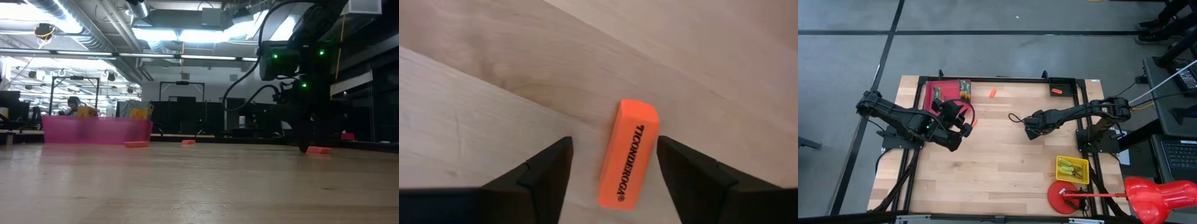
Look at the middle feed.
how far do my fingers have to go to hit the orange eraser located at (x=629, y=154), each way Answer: 0.6 centimetres to the right, 0.1 centimetres down, 0.7 centimetres back
